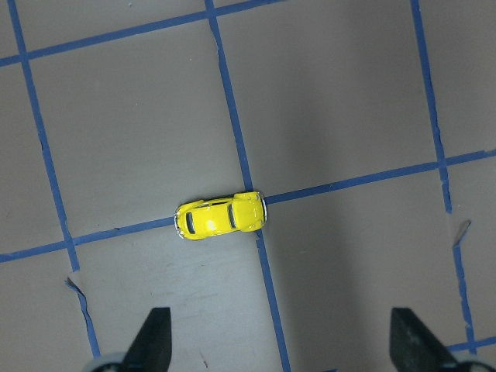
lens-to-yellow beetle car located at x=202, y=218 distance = 42 centimetres
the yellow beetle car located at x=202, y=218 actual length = 11 centimetres
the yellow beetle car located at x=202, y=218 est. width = 4 centimetres
